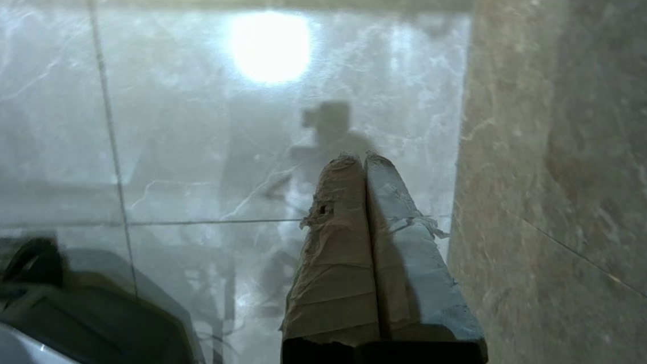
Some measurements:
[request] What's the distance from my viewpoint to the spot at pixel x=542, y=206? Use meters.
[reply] 0.424
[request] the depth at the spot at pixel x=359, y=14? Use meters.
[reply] 0.554
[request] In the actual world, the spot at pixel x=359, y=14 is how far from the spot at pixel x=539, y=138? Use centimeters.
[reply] 31.1
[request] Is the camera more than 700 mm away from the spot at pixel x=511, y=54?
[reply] no
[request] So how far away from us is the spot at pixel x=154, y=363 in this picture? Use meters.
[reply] 0.533
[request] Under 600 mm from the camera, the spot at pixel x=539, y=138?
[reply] yes
